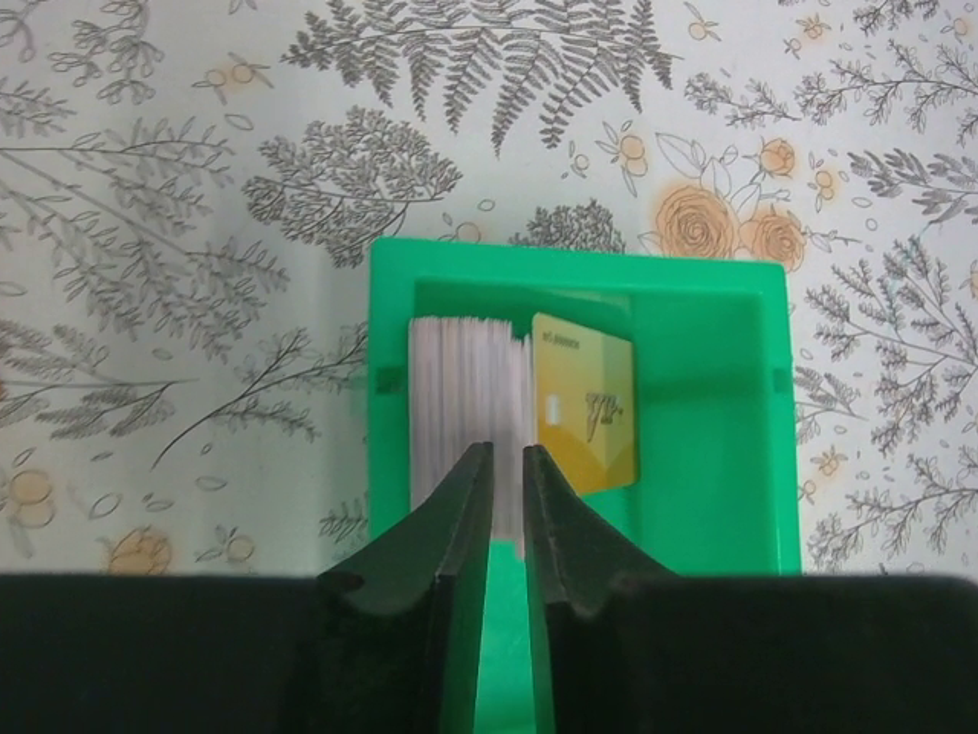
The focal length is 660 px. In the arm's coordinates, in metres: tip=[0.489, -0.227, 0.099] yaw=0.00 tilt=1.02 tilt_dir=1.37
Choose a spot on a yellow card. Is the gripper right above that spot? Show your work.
Yellow card: pixel (586, 404)
Where the gripper would land: (494, 455)
Error right in the image ≈ 0.043 m
Error up in the image ≈ 0.016 m
Image right, in the arm's axes = (cos(yaw), sin(yaw)) = (cos(0.00), sin(0.00)) = (1.000, 0.000)
Image up, in the arm's axes = (-sin(yaw), cos(yaw)) = (0.000, 1.000)
Move = error right × image right + error up × image up = 0.043 × (1.000, 0.000) + 0.016 × (0.000, 1.000) = (0.043, 0.016) m
Target = tip + move = (0.489, -0.227) + (0.043, 0.016) = (0.532, -0.211) m
Distance to move = √(0.043² + 0.016²) = 0.046 m
Lined up (within 0.02 m)? 0.046 ≥ 0.02, so no
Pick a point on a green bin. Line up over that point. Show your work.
Green bin: pixel (586, 260)
Where the gripper would land: (494, 455)
Error right in the image ≈ 0.025 m
Error up in the image ≈ 0.051 m
Image right, in the arm's axes = (cos(yaw), sin(yaw)) = (cos(0.00), sin(0.00)) = (1.000, 0.000)
Image up, in the arm's axes = (-sin(yaw), cos(yaw)) = (0.000, 1.000)
Move = error right × image right + error up × image up = 0.025 × (1.000, 0.000) + 0.051 × (0.000, 1.000) = (0.025, 0.051) m
Target = tip + move = (0.489, -0.227) + (0.025, 0.051) = (0.514, -0.176) m
Distance to move = √(0.025² + 0.051²) = 0.057 m
Lined up before moving (within 0.02 m)? 0.057 ≥ 0.02, so no
